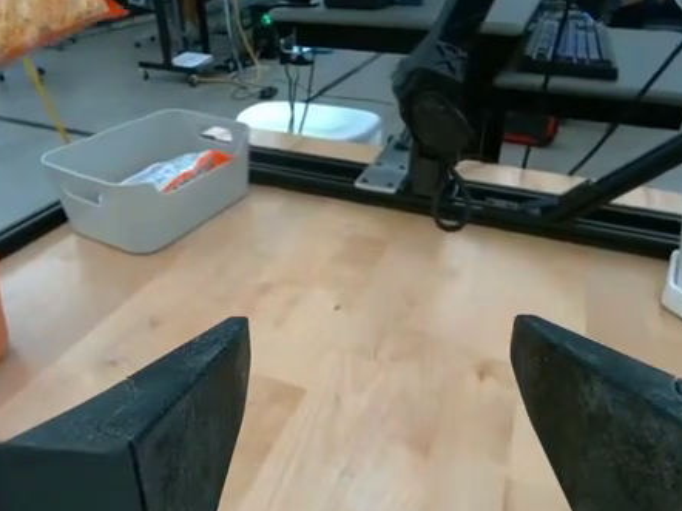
Prompt: Along the horizontal axis, is the grey bin at (131, 216) left of the end effector?
Response: yes

Prompt: Does a forward move of 600 millimeters take the gripper's fingertips past the grey bin at (131, 216)?
Response: yes

